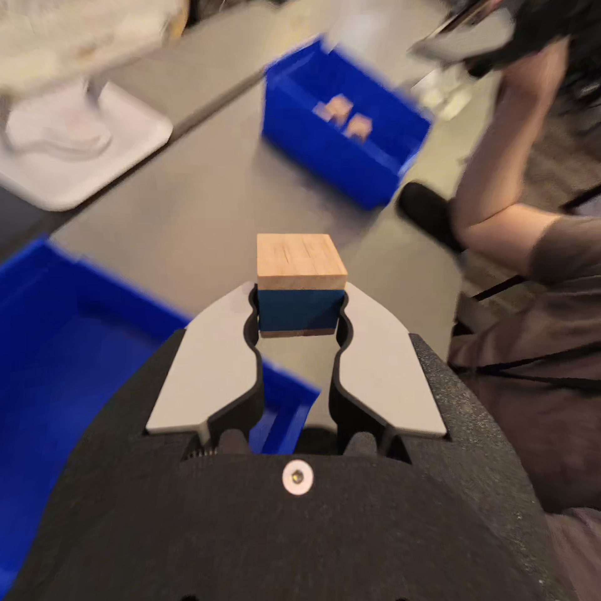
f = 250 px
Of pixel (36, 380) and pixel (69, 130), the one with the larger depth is pixel (69, 130).
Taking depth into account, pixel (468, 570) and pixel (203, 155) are 520 mm apart.
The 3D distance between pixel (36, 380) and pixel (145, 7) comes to 419 mm.
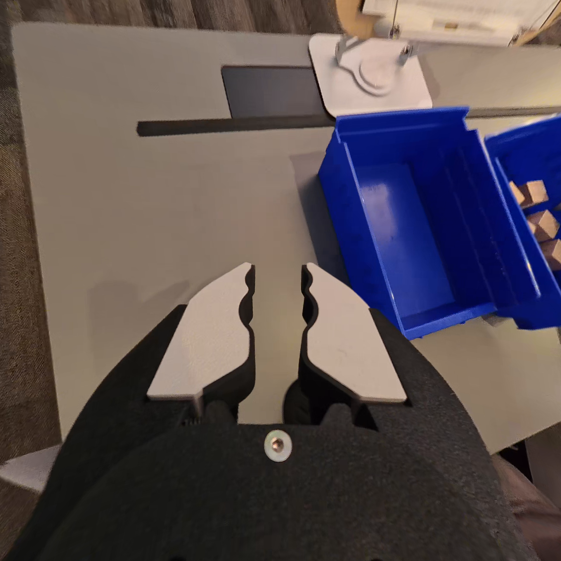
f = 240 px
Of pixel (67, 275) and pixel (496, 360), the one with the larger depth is pixel (496, 360).
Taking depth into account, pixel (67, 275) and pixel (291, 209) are 306 mm apart.
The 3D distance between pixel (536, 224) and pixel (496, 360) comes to 250 mm.
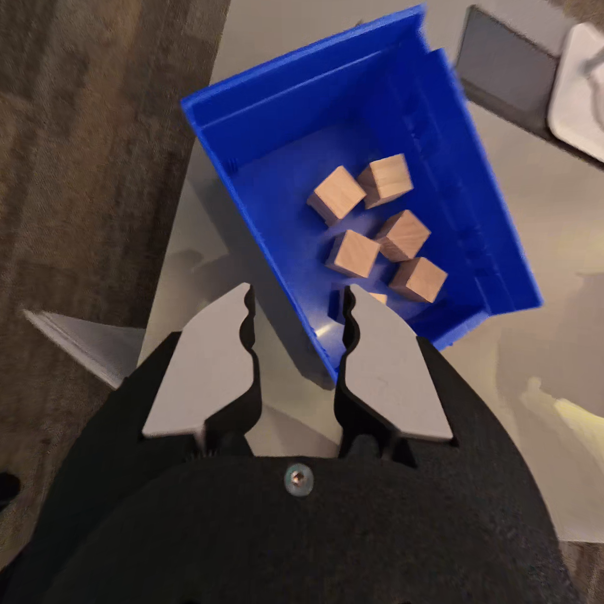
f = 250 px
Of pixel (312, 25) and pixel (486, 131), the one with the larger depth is pixel (486, 131).
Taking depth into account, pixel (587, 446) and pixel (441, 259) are 419 mm apart.
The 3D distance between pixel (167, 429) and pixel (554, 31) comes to 640 mm.
